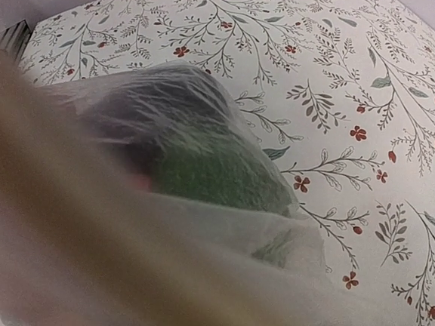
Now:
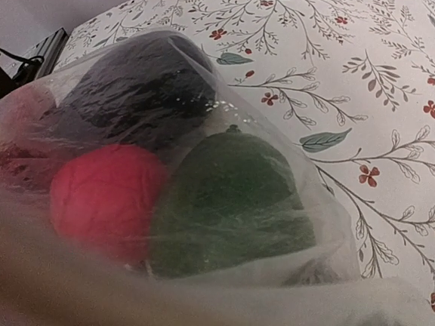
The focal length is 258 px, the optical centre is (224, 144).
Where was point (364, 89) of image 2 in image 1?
[302, 114]
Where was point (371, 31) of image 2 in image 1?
[315, 61]
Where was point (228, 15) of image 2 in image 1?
[191, 33]
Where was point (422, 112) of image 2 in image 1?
[349, 135]
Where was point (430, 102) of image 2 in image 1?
[356, 127]
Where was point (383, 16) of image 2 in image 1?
[327, 48]
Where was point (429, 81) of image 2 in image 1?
[358, 110]
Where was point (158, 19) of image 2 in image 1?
[125, 28]
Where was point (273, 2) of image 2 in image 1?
[232, 25]
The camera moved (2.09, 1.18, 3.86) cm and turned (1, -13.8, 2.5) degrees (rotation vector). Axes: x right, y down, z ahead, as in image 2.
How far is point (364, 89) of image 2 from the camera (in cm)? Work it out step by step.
Match in image 1: (302, 114)
Lens distortion: too large to triangulate
Depth ≈ 16.6 cm
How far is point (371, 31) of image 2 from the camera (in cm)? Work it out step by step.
Match in image 1: (315, 61)
Lens distortion: too large to triangulate
Depth ≈ 19.9 cm
